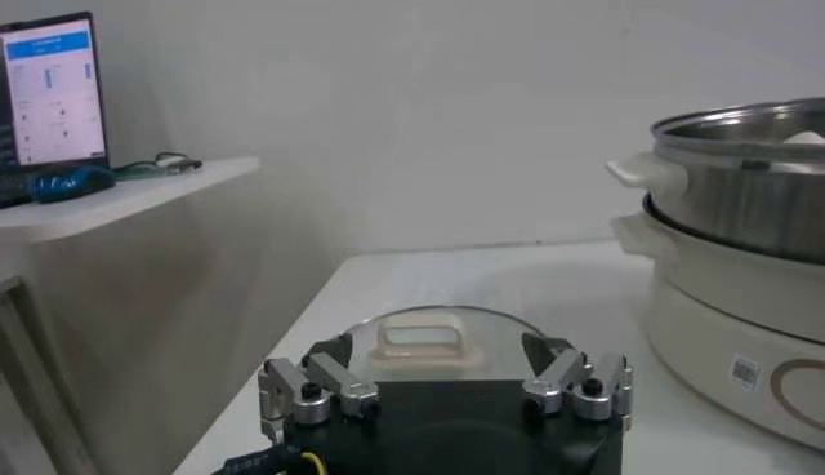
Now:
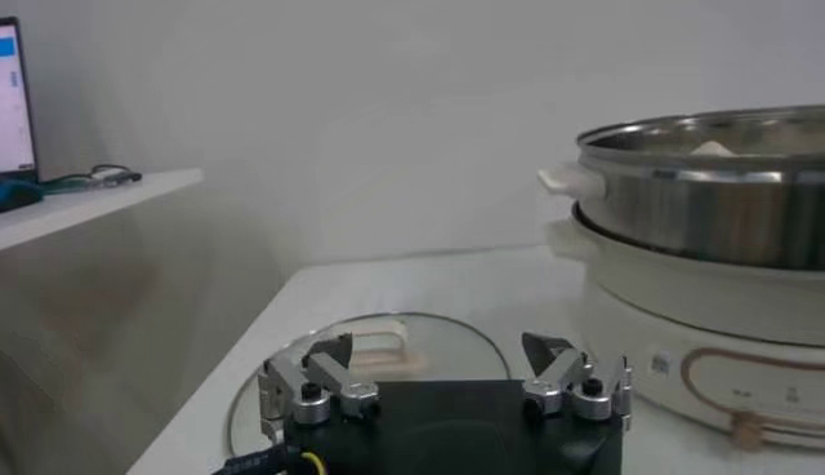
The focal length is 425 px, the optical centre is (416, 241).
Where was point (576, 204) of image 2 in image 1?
[648, 198]
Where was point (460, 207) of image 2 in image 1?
[513, 199]
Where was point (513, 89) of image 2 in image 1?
[574, 76]
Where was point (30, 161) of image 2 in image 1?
[101, 149]
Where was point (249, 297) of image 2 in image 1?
[298, 284]
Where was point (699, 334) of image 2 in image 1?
[793, 343]
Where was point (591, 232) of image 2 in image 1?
[666, 228]
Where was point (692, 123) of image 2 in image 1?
[786, 111]
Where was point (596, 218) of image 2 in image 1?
[672, 213]
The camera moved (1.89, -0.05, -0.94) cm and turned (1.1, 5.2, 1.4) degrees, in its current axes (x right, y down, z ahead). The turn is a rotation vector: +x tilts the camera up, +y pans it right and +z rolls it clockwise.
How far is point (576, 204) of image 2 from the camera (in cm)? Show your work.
Match in image 1: (648, 198)
Lens distortion: small
Corrected for the turn = (648, 198) rotated by (-1.1, -5.2, -1.4) degrees = (599, 203)
Parallax in x = 599 − 576 = 23 px
Pixels from centre = 599 − 416 = 183 px
Depth = (focal length × move right − pixels from centre × move ahead) ÷ parallax = (425 × 1.89 − 183 × (-0.94)) ÷ 23 = (803.25 − (-172.02)) ÷ 23 = 975.27 ÷ 23 = 42.4 cm
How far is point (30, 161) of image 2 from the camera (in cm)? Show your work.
Match in image 1: (101, 149)
Lens distortion: small
Corrected for the turn = (101, 149) rotated by (-1.1, -5.2, -1.4) degrees = (36, 160)
Parallax in x = 36 − 30 = 6 px, too small to triangulate
Depth ≈ 62.7 cm
